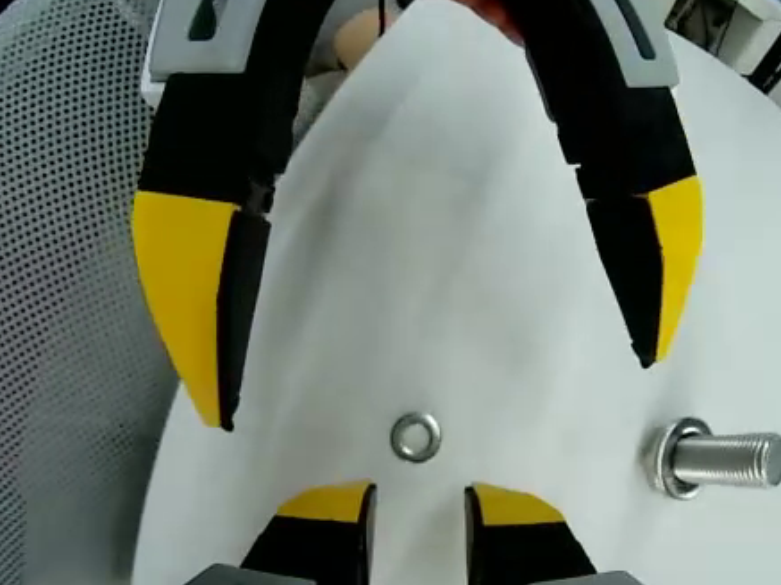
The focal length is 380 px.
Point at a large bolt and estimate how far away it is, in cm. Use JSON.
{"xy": [687, 460], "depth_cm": 11.1}
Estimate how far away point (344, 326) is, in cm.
15.4
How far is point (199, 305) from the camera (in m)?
0.063
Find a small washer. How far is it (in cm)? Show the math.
Position in the image: (413, 421)
Edges: (390, 437), (440, 437)
Size in pixels = 440 - 390 = 50 px
True size ~ 1.9 cm
Distance = focal length * true size / size in pixels = 380 * 1.9 / 50 = 14.4 cm
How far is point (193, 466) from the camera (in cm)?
13.9
